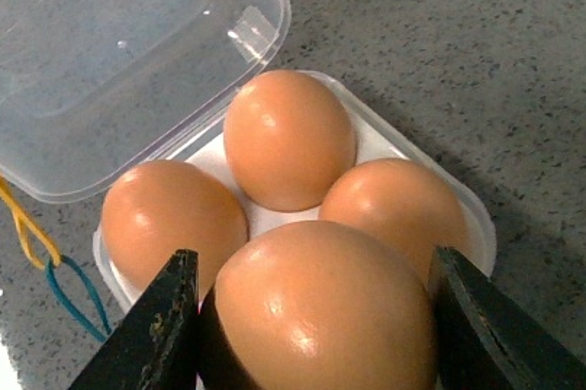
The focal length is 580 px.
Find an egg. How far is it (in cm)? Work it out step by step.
Position in the image: (289, 135)
Endpoints: (240, 186), (332, 93)
Span in the image = sqrt((332 - 240)^2 + (186 - 93)^2) = 131 px
True span ≈ 4.0 cm
Depth = focal length * true span / span in the image = 580 * 4.0 / 131 = 17.7 cm
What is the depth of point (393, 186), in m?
0.14
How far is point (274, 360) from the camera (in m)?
0.08
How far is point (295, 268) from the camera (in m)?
0.09
